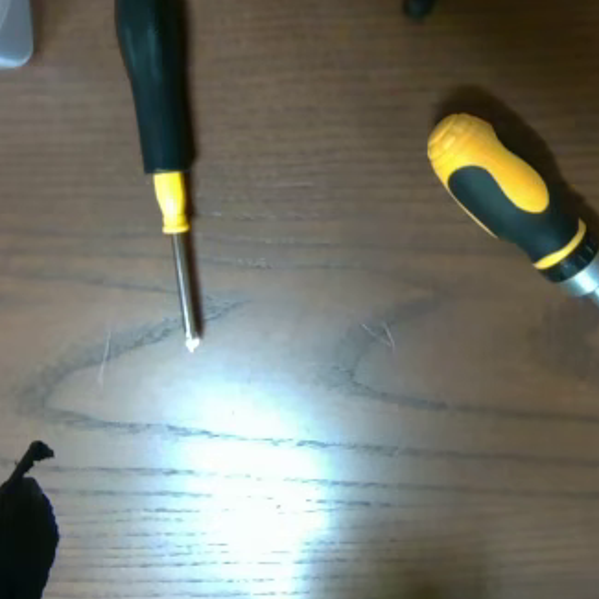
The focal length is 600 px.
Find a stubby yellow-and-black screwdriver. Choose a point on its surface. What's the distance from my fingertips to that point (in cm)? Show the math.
Where the fingertips would meet: pixel (332, 527), depth ≈ 9.5 cm
Stubby yellow-and-black screwdriver: pixel (493, 181), depth ≈ 21.2 cm
Forward = object depth − fingertip depth = 21.2 − 9.5 = 11.7 cm
Right of the fingertips ≈ 5.7 cm
Down from the fingertips ≈ -7.9 cm
Distance = √(forward² + right² + down²) = √(11.7² + 5.7² + (-7.9)²) = 15.2 cm
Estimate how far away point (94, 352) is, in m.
0.264
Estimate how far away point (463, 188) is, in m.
0.216
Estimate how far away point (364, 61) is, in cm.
23.4
